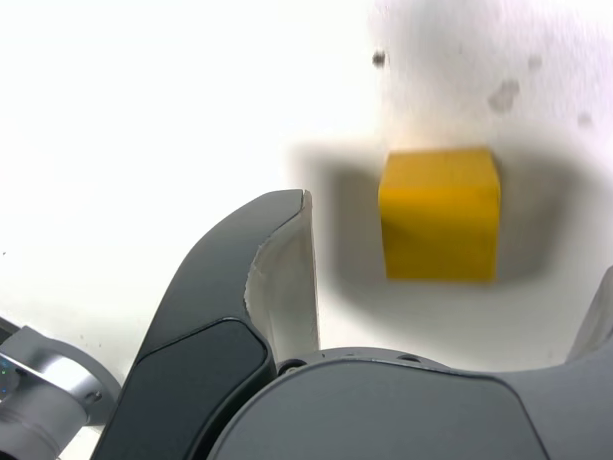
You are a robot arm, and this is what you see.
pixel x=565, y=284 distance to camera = 7.1 inches
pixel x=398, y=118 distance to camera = 6.5 inches
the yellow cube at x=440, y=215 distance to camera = 5.4 inches
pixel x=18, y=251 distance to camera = 11.2 inches
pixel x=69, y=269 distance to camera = 11.0 inches
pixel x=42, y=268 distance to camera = 11.3 inches
